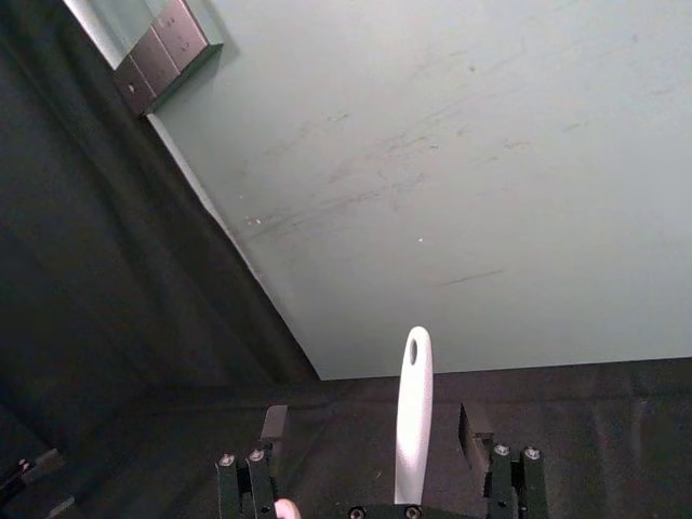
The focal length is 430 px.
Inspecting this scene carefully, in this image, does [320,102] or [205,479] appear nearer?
[205,479]

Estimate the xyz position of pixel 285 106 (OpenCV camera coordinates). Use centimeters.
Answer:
(-9.9, -25.6, 70.6)

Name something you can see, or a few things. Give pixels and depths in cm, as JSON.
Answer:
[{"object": "spoon handle", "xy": [413, 417], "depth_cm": 16.1}]

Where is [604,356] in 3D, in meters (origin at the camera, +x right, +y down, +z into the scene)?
(0.411, 0.152, 0.669)

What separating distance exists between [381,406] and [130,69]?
2.420ft

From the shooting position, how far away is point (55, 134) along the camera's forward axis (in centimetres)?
77.6

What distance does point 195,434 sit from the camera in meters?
0.581

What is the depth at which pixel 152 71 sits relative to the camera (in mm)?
749

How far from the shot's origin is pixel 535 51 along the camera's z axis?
0.509 m

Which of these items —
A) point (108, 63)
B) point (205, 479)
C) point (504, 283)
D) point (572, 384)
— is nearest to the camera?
point (572, 384)

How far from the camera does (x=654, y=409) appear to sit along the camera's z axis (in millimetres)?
291

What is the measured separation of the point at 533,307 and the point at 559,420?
1.284 feet

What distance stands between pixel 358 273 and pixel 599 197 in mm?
419

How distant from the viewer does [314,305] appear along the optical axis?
919 millimetres

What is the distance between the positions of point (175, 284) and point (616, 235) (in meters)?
0.793

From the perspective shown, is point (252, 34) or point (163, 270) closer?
point (252, 34)

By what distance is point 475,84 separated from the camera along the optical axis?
55.9 cm

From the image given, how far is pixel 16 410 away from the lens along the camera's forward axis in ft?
2.386
